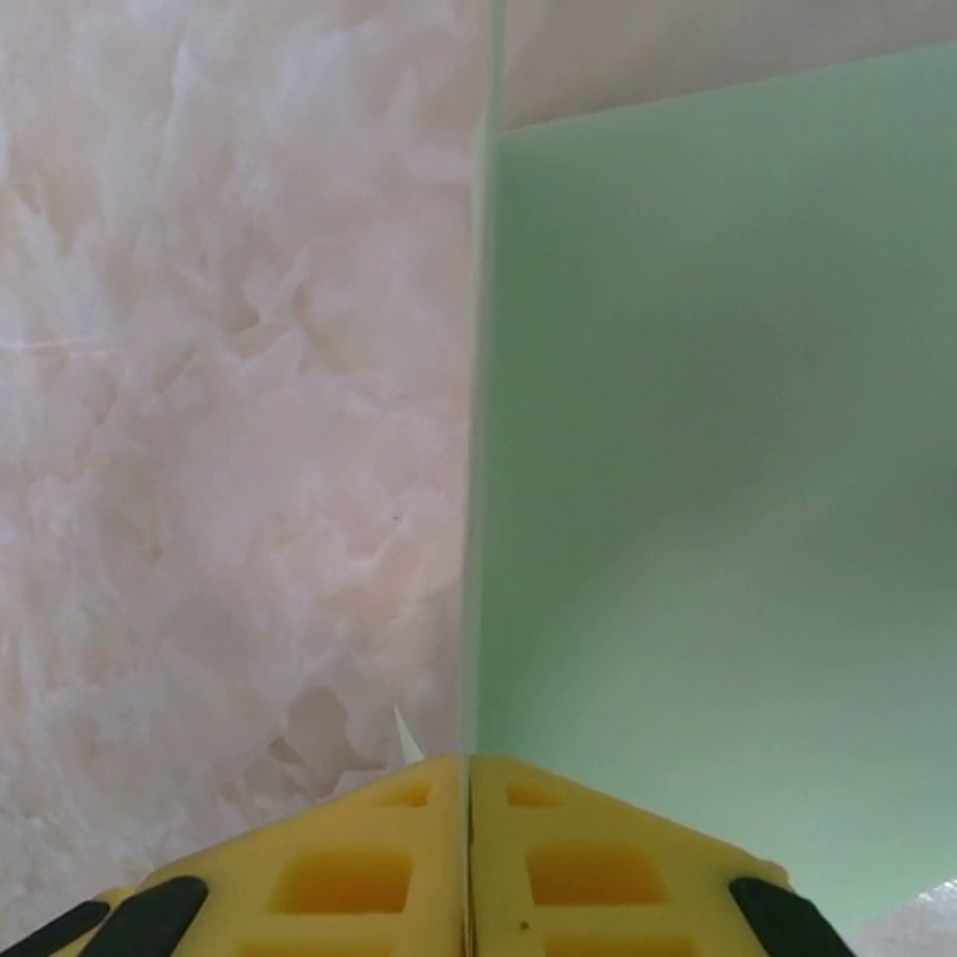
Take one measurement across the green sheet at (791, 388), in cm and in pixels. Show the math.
Actual size ≈ 12.2 cm
Edges: (791, 77), (791, 869)
Size in the image = 869 - 77 = 792 px
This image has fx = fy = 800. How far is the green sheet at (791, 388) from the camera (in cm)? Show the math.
Depth = focal length * actual size / size in the image = 800 * 12.2 / 792 = 12.3 cm
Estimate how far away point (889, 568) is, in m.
0.11
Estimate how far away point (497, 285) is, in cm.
14.1
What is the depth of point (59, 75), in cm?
21.0
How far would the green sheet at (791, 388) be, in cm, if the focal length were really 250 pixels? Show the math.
Depth = focal length * actual size / size in the image = 250 * 12.2 / 792 = 3.9 cm
